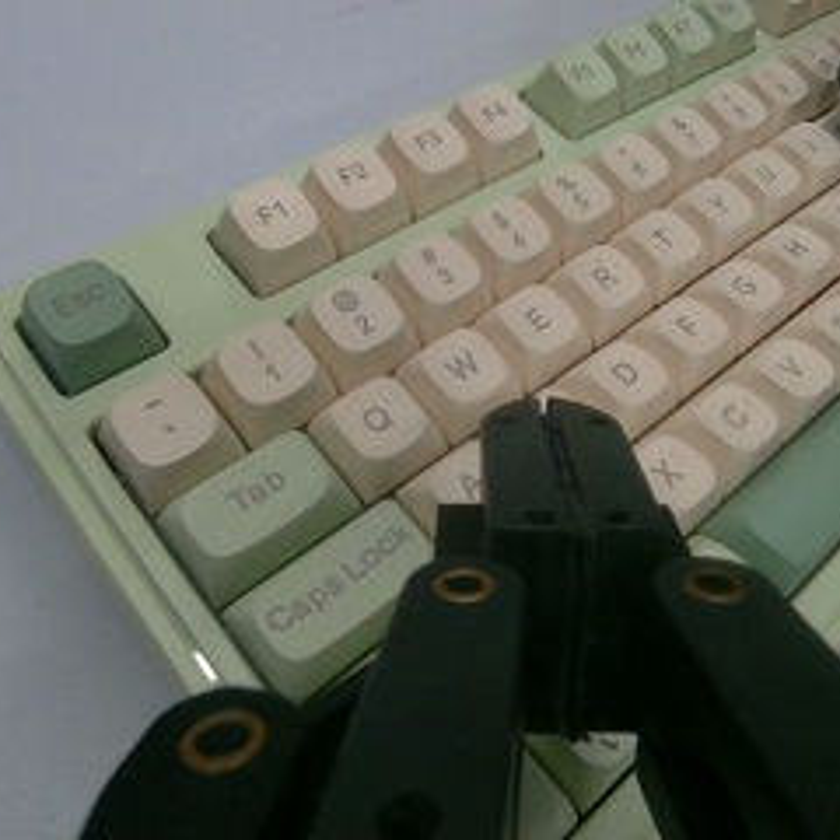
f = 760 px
Planning a pinch grasp on the green Esc key at (92, 334): how wide is it? Use inches.
Answer: 0.7 in
What's the depth of the green Esc key at (92, 334) in this frame?
A: 4.9 in
B: 2.3 in
C: 1.1 in
Answer: A
Say the depth of the keyboard at (624, 236).
A: 13.4 in
B: 6.3 in
Answer: B
